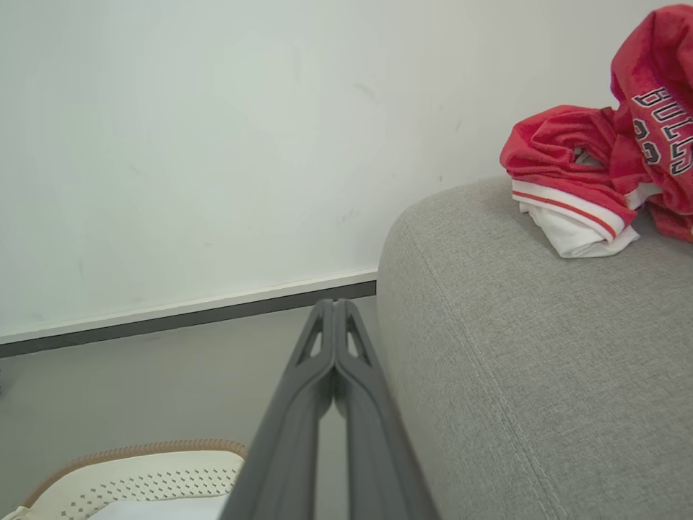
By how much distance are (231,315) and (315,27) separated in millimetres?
604

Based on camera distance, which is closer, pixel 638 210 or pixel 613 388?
pixel 613 388

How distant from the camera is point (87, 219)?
0.672m

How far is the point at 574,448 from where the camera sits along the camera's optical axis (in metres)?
0.178

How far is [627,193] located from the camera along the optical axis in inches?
10.39

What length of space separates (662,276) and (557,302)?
0.231 ft

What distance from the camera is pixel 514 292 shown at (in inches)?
10.71

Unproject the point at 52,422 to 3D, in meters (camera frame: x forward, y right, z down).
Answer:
(0.643, -0.590, 0.323)

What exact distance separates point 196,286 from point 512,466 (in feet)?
2.394

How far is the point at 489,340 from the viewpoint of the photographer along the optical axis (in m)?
0.253

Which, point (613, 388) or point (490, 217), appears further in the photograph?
point (490, 217)

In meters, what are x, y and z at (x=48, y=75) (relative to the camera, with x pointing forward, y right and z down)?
(0.548, -0.475, -0.295)

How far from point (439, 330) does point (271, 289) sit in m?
0.556

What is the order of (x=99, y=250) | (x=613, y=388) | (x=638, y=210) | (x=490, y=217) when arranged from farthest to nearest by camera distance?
(x=99, y=250), (x=490, y=217), (x=638, y=210), (x=613, y=388)

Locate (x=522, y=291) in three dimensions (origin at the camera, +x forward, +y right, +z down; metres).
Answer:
(0.269, 0.134, 0.024)

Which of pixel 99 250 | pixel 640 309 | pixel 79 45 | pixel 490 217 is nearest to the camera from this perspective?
pixel 640 309

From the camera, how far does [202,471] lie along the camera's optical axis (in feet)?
1.396

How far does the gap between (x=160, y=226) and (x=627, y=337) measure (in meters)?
0.737

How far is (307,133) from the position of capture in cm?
63.3

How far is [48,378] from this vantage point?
745mm

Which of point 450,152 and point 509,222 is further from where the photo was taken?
point 450,152

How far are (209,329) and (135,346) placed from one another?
18.1 centimetres

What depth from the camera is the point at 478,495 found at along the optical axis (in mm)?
205
